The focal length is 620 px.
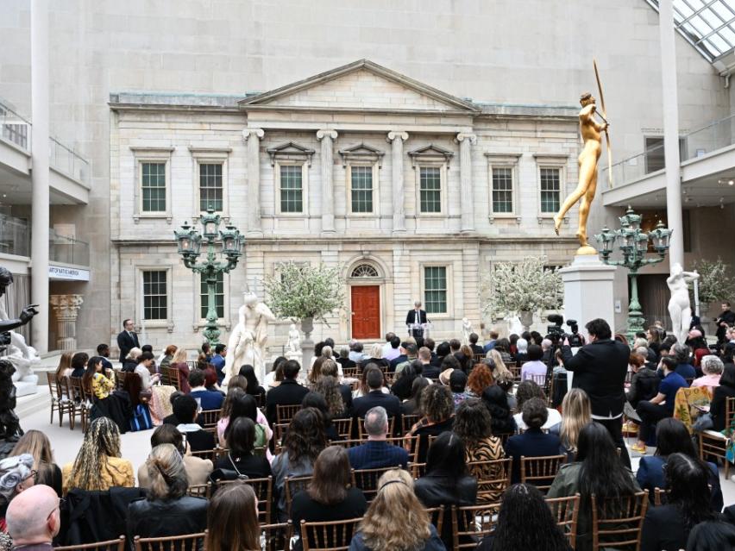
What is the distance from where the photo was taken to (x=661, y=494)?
4.45m

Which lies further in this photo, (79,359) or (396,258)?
(396,258)

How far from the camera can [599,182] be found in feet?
98.0

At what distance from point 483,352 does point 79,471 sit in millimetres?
10816

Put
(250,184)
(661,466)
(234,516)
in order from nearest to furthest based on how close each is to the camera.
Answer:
(234,516), (661,466), (250,184)

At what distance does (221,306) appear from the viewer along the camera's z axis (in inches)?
1026

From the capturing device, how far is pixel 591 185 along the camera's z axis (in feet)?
40.1

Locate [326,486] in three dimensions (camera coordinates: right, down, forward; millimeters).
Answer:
(-260, 1343, 3951)

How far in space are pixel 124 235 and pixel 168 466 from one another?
23.3 m

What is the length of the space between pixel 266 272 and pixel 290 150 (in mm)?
5235

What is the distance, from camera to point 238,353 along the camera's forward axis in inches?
473

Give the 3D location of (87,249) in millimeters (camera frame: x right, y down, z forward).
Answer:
(-11386, -1057, 25338)

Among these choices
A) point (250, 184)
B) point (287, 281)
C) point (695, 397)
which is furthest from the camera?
point (250, 184)

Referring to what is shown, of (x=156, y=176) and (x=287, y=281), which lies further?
(x=156, y=176)

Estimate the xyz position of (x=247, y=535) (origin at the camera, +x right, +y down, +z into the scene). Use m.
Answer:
(-0.63, 1.36, 3.25)

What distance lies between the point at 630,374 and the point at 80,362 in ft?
31.3

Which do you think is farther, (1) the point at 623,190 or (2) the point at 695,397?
(1) the point at 623,190

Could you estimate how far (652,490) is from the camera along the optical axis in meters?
4.76

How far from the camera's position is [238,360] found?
39.7 feet

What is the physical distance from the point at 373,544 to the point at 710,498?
2.00 m

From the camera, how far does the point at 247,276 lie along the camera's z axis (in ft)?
83.4

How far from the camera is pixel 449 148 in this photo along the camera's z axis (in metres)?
27.3

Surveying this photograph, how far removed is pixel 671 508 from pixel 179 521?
296 cm
